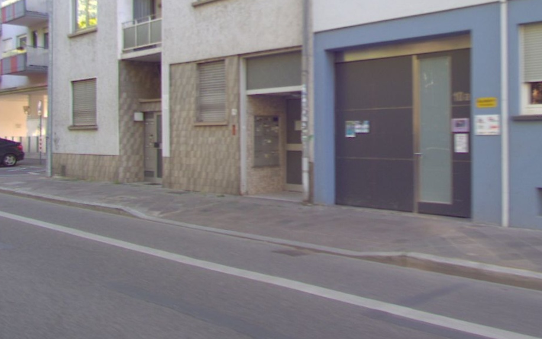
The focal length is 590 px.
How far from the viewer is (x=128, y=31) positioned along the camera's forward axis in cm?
1710

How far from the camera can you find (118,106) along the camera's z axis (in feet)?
56.8

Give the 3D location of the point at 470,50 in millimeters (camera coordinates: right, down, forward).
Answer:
(3245, -1867, 9201)

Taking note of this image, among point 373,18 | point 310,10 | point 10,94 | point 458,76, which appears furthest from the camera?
point 10,94

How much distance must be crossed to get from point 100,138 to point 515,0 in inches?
519

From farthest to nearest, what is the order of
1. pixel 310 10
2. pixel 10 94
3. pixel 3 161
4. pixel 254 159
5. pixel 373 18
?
pixel 10 94
pixel 3 161
pixel 254 159
pixel 310 10
pixel 373 18

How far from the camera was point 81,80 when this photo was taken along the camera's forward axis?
1885 centimetres

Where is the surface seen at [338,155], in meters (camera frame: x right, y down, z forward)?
(1.34, -0.27, 11.58)

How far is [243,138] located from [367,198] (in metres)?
3.57

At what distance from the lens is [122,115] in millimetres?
17414

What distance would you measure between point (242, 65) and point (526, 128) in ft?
22.5

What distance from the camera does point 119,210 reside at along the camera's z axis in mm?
12672

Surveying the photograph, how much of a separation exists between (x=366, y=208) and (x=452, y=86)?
2.84 meters

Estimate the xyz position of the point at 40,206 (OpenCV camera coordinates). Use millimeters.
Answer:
(-5409, 821, 14809)

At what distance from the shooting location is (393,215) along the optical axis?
34.0ft

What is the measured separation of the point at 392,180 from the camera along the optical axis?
1061 centimetres

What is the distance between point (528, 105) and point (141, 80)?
12110mm

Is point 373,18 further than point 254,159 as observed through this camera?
No

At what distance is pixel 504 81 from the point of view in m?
8.53

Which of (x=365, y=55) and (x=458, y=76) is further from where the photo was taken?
(x=365, y=55)

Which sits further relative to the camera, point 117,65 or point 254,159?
point 117,65

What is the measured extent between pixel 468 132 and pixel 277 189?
5.74m

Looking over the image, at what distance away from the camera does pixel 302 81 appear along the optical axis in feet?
38.8
